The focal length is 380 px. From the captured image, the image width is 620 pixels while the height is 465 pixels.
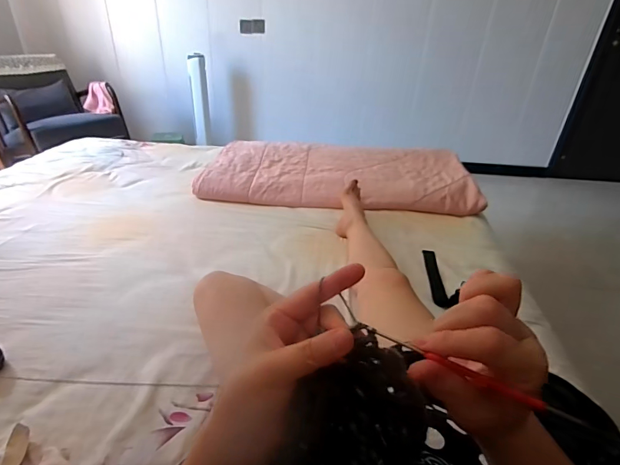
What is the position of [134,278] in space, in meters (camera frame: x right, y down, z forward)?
(-0.416, 0.109, 0.881)

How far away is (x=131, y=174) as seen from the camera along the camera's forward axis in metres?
1.430

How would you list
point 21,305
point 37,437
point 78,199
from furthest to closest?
point 78,199, point 21,305, point 37,437

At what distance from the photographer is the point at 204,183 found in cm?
125.9

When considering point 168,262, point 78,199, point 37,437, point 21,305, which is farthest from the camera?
point 78,199

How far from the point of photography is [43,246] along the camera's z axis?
0.957 meters

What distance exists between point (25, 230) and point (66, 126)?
1.590m

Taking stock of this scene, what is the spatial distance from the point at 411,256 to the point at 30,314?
89.8 centimetres

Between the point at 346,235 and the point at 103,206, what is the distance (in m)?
0.761

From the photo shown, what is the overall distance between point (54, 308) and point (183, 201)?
0.553 m

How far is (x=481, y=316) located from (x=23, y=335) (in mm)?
836

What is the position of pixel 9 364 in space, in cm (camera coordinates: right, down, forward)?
(-53.0, 23.2, 62.9)

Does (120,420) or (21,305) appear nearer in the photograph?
(120,420)

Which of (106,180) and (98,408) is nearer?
(98,408)

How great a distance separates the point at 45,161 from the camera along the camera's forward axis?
1.551 m

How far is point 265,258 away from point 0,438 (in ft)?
2.080

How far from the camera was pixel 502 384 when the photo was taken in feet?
0.706

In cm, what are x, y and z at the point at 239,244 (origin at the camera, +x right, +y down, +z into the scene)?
(-19.3, 3.5, 104.5)

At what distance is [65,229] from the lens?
1.039 meters

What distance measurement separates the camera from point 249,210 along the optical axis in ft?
3.990

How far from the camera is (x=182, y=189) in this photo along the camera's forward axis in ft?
4.355

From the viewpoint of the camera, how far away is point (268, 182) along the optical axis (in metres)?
1.293

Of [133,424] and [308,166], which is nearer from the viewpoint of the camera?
[133,424]
